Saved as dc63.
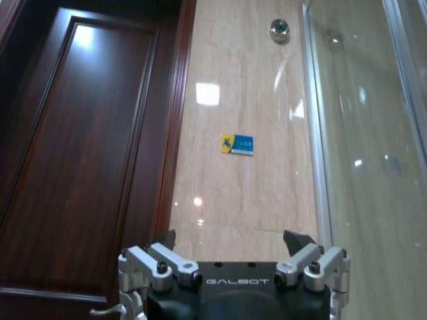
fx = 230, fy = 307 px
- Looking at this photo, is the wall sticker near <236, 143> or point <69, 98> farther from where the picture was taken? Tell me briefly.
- point <69, 98>
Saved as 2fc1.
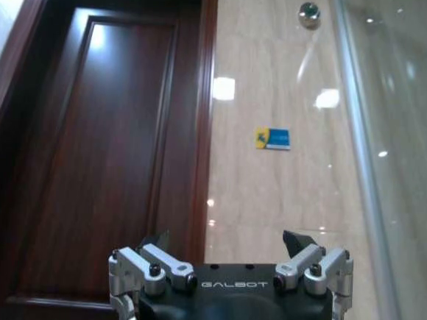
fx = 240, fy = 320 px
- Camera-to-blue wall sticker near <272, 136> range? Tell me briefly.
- Around 84.7 cm.
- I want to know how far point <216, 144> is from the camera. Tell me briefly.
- Its depth is about 83.4 cm.
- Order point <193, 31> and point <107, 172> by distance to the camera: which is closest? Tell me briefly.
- The nearer one is point <107, 172>.
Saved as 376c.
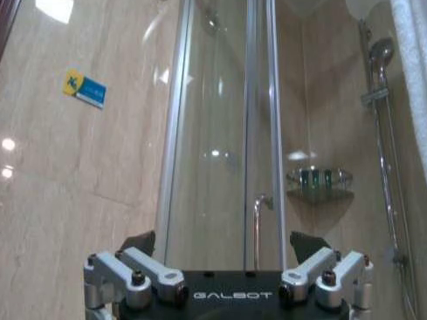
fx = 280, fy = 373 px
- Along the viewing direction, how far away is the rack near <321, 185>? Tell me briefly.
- The camera is 135.3 cm from the rack near <321, 185>.
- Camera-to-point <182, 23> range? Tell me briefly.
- Somewhere near 115.1 cm.
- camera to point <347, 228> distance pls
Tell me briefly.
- Around 129.9 cm.
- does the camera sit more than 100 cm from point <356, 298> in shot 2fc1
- no
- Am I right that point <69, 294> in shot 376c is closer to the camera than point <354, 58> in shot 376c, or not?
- yes
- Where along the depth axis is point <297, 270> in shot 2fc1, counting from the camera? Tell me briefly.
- Its depth is about 13.3 cm.
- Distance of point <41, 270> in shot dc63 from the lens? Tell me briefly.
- I'd estimate 78.0 cm.
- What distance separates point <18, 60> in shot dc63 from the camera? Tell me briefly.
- That's 100.1 cm.
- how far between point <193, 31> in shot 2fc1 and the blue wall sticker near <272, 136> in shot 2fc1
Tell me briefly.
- roughly 57.6 cm
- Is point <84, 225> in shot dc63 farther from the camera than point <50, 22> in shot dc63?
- no
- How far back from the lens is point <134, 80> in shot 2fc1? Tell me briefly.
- About 104.3 cm from the camera.
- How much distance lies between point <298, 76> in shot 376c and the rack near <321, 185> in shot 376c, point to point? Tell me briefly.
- Roughly 56.1 cm.
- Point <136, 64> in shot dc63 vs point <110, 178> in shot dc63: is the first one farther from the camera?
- yes
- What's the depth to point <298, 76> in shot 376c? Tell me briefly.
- The camera is 167.2 cm from point <298, 76> in shot 376c.
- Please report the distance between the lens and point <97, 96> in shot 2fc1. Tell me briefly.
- Maybe 101.0 cm.
